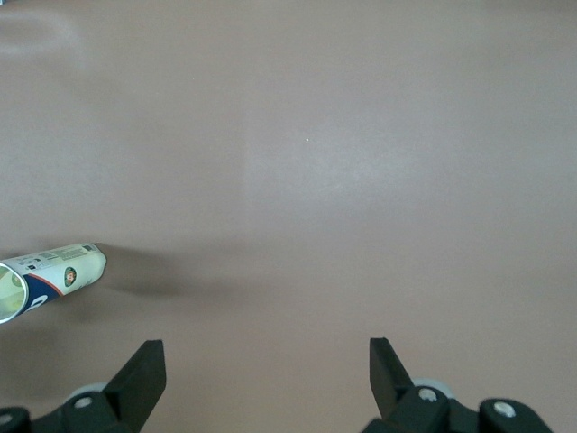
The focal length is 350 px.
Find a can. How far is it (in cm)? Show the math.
Location: (50, 271)
Edge pixels: (36, 252), (56, 298)
Size in the image = √((56 − 36)² + (298 − 252)²) = 50 px
Actual size ≈ 6.9 cm
Distance = focal length × actual size / size in the image = 350 × 6.9 / 50 = 48.3 cm
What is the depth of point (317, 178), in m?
0.622
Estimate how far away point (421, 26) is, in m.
0.610
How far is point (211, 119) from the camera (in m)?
0.611
